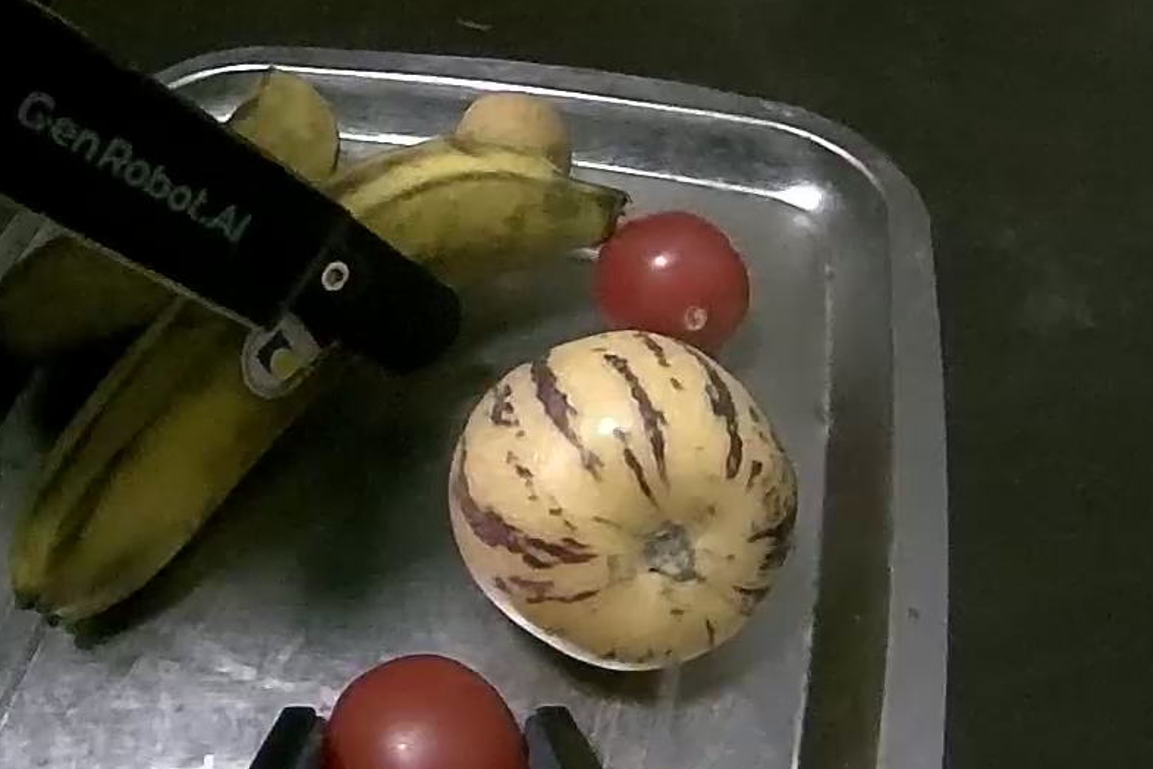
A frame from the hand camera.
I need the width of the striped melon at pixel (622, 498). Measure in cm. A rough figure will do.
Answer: 5 cm
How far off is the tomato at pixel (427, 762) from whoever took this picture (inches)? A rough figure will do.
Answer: 5 in
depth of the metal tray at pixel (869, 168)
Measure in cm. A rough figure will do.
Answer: 24 cm
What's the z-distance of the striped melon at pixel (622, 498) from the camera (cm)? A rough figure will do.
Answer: 15 cm
